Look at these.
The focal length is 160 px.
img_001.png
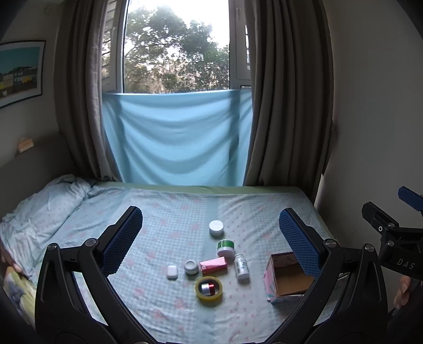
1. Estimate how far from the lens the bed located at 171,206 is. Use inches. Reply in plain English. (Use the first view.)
Roughly 35.4 in from the viewpoint.
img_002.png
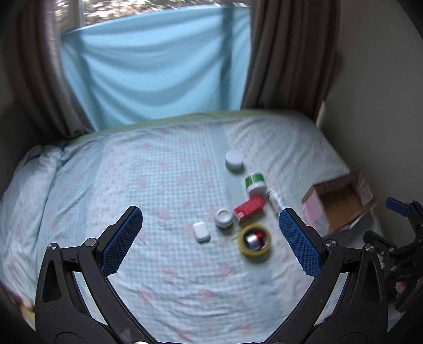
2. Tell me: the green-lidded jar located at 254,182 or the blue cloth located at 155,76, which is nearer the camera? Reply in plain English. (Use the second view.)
The green-lidded jar sits closer.
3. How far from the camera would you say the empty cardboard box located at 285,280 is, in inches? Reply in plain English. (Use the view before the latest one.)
17.7 in from the camera.
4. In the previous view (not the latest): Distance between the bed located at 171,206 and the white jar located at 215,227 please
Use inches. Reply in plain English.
The distance is about 12.4 in.
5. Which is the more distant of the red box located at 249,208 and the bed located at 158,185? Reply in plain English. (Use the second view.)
The bed.
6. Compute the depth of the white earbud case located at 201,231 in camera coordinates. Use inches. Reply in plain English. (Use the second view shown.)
Roughly 17.8 in from the viewpoint.
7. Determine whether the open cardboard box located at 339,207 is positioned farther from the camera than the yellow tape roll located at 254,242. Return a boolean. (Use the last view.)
true
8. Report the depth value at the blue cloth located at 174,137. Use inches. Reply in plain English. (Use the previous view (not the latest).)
Somewhere near 47.3 in.
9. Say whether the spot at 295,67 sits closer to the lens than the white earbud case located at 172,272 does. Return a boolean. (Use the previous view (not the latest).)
false
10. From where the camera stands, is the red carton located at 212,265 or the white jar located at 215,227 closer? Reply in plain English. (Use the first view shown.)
The red carton, I think.
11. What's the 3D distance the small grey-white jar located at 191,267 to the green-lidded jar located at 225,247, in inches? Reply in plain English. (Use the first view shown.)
I get 6.1 in.
